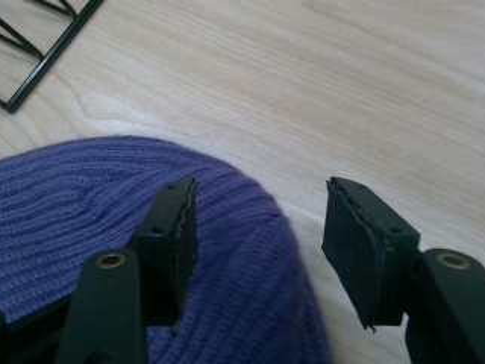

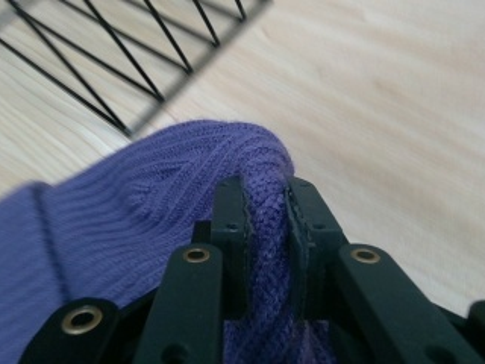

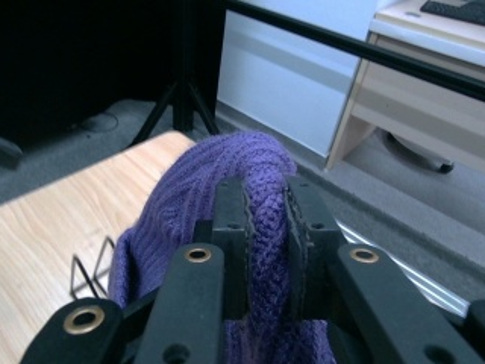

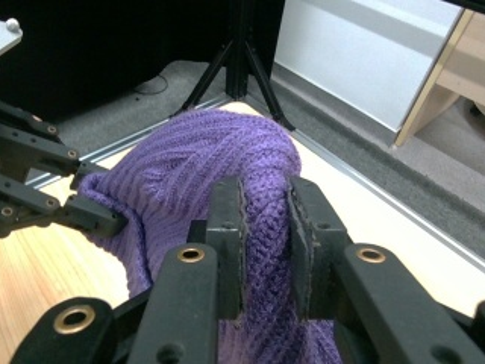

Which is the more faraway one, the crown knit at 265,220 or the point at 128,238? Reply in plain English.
The point at 128,238 is deeper.
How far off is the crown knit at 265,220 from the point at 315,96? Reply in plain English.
Looks like 65.6 in.
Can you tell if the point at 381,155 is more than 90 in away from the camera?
Nope
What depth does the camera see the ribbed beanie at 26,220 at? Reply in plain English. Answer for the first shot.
Around 5.5 in.
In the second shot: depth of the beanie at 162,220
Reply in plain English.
The depth is 6.3 in.
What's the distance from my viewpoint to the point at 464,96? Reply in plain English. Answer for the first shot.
Approximately 5.8 in.
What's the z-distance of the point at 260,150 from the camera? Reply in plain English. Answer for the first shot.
Approximately 6.0 in.
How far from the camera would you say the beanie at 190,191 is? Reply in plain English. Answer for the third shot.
The beanie at 190,191 sits about 5.6 in away.
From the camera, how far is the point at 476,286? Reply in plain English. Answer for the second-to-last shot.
I'd estimate 48.7 in.
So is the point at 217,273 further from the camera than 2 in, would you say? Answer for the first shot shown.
Yep
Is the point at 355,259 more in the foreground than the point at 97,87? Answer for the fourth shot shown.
Yep
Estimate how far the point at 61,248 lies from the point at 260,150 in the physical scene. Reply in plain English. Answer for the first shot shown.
I'd say 3.7 in.
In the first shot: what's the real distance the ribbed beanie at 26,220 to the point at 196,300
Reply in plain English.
~3.5 in
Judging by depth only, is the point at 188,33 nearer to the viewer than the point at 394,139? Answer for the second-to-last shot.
Yep
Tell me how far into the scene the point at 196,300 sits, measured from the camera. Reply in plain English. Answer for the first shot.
Its depth is about 4.2 in.
